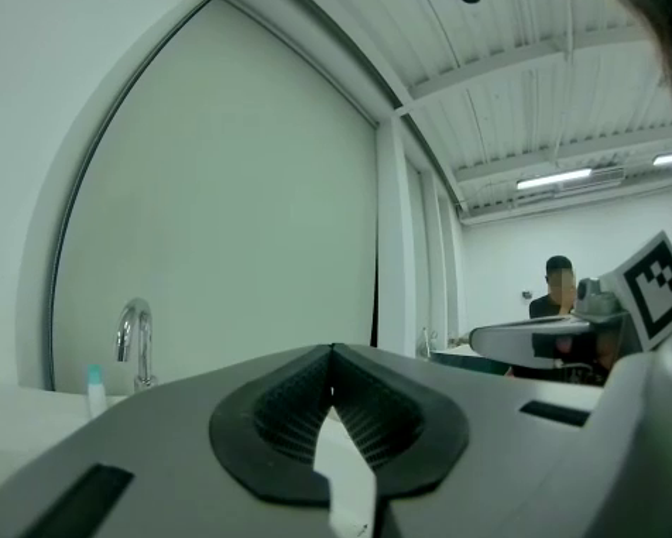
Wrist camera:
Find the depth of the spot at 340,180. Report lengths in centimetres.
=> Depth: 118.9 cm.
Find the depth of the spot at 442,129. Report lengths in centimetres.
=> Depth: 197.9 cm.
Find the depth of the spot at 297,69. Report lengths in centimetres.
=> Depth: 92.6 cm.
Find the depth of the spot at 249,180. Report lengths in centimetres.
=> Depth: 72.8 cm.
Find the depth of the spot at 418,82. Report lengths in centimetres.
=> Depth: 142.4 cm.
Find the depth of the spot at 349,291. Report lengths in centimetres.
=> Depth: 119.9 cm.
